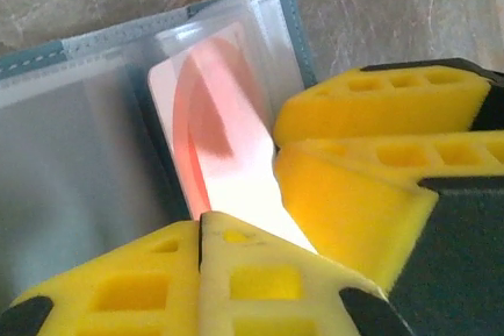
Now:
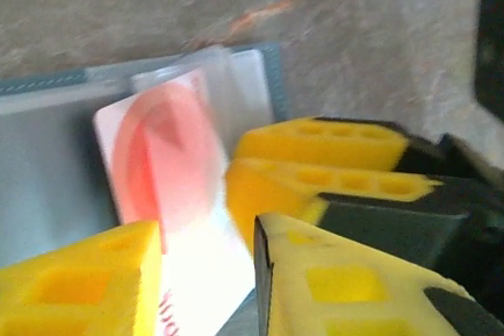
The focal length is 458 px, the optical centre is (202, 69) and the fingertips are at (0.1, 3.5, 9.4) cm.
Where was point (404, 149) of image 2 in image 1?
[486, 92]
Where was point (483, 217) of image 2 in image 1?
out of view
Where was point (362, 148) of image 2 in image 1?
[434, 99]
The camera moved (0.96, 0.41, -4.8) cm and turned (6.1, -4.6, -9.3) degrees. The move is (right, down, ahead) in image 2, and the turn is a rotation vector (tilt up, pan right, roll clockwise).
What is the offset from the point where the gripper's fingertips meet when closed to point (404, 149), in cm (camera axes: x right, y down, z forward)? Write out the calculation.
In image 1: (486, 92)
Lens distortion: small
Corrected for the turn = (486, 92) rotated by (-6.1, 4.6, 9.3) degrees = (533, 196)
Disparity in x = 533 − 404 = 129 px
Pixels from centre = 533 − 202 = 331 px
Depth = (focal length × move right − pixels from centre × move ahead) ÷ disparity = (458 × 0.96 − 331 × (-4.8)) ÷ 129 = (439.68 − (-1588.8)) ÷ 129 = 2028.48 ÷ 129 = 15.7 cm
Right of the camera = (x − centre x) × depth ÷ focal length = (404 − 202) × 15.7 ÷ 458 = 6.9 cm
Down from the camera = (y − centre y) × depth ÷ focal length = (149 − 69) × 15.7 ÷ 458 = 2.7 cm
Offset = (right, down, depth) − fingertips = (6.9, 2.7, 15.7) − (0.1, 3.5, 9.4) = (6.8, -0.8, 6.3) cm
Between the fingers? no
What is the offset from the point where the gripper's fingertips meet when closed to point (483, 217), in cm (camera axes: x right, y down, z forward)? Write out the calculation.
In image 1: out of view, so can't triangulate
Depth ≈ 12.4 cm
Right of the camera = (x − centre x) × depth ÷ focal length = (483 − 202) × 12.4 ÷ 458 = 7.6 cm
Down from the camera = (y − centre y) × depth ÷ focal length = (217 − 69) × 12.4 ÷ 458 = 4.0 cm
Offset = (right, down, depth) − fingertips = (7.6, 4.0, 12.4) − (0.1, 3.5, 9.4) = (7.5, 0.5, 3.0) cm
Between the fingers? no
